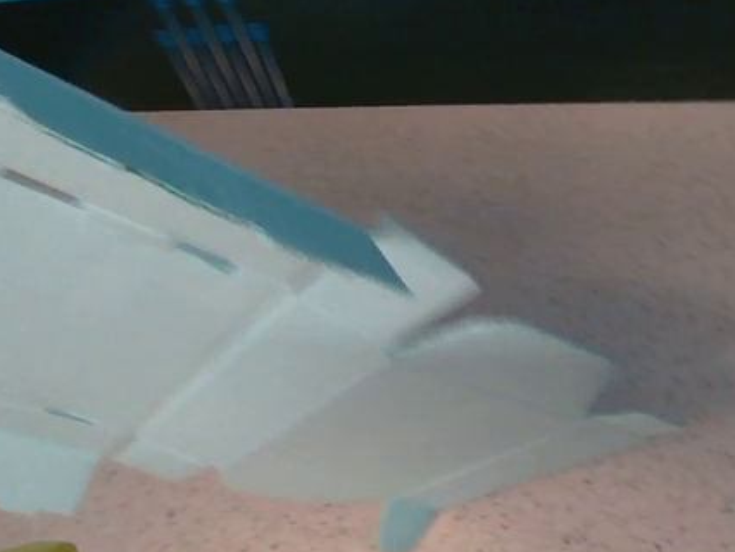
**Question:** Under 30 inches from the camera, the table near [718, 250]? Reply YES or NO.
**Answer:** YES

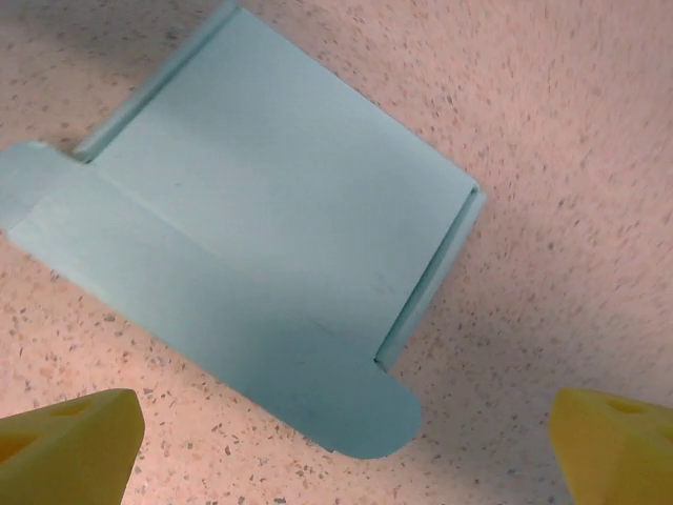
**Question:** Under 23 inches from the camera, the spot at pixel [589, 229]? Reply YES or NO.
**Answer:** YES

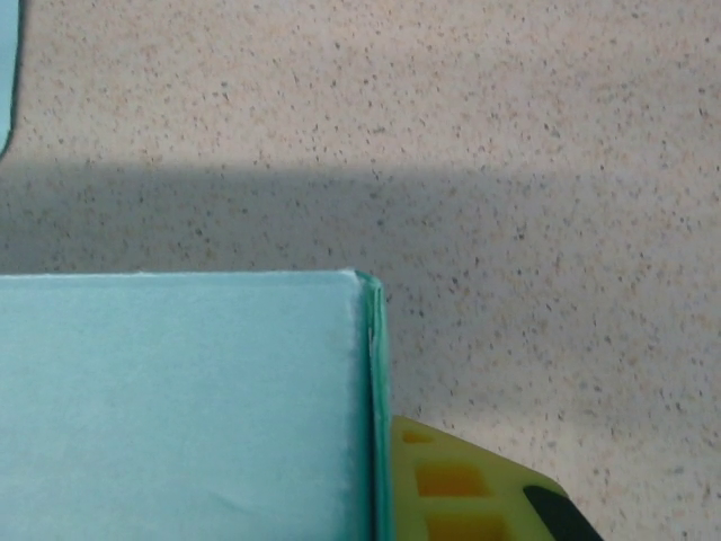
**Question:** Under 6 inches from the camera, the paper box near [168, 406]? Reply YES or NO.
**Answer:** YES

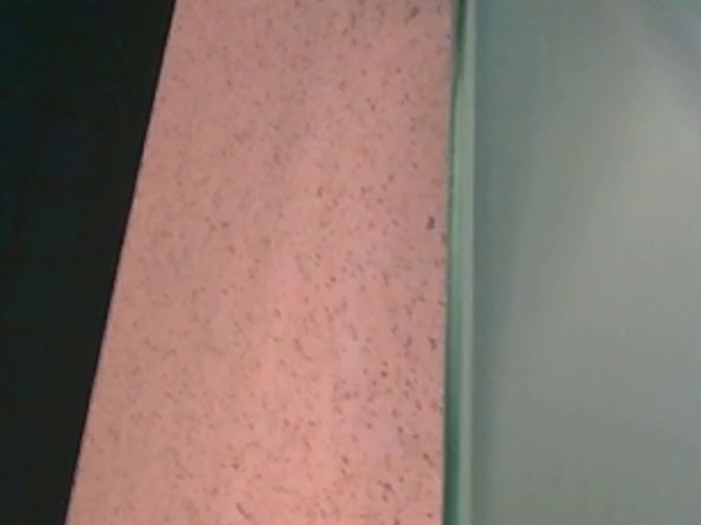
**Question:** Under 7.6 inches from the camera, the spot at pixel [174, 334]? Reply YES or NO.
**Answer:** NO

